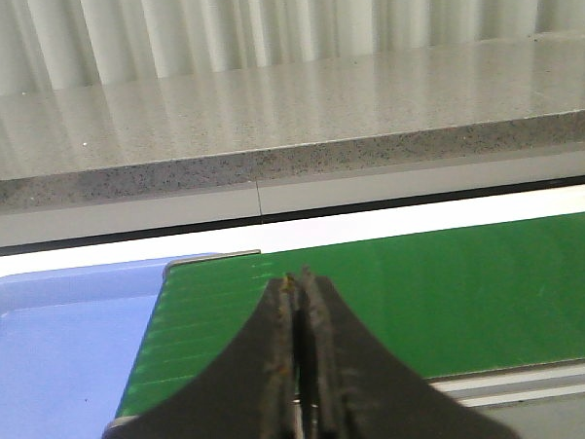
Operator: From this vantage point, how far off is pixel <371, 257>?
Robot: 0.354 m
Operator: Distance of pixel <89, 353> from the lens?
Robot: 0.388 m
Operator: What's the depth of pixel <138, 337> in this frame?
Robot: 0.400 m
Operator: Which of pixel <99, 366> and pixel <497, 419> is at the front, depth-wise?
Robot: pixel <497, 419>
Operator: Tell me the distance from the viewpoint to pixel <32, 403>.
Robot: 0.349 m
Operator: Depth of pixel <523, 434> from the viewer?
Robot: 0.271 m
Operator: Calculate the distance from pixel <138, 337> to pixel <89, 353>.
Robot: 0.038 m
